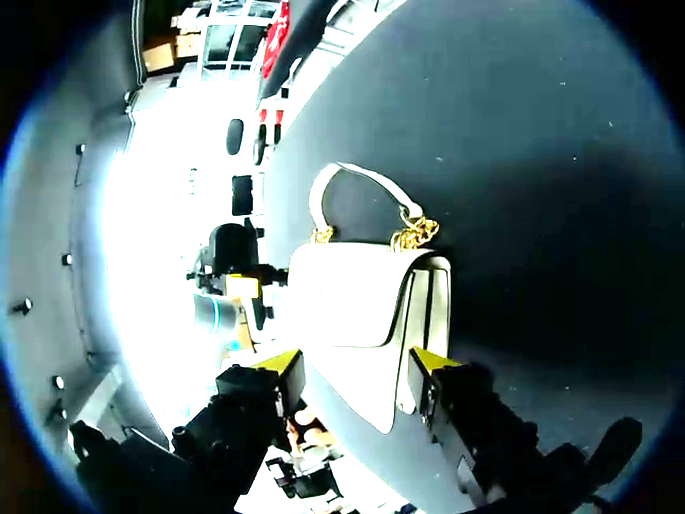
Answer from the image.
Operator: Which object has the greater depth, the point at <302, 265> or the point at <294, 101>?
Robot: point at <294, 101>
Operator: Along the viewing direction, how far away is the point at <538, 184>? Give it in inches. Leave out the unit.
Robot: 3.5
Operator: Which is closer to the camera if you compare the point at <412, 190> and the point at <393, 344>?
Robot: point at <393, 344>
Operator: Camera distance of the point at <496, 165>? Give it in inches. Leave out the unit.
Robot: 4.3
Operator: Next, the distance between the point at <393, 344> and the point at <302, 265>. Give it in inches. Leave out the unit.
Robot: 5.8
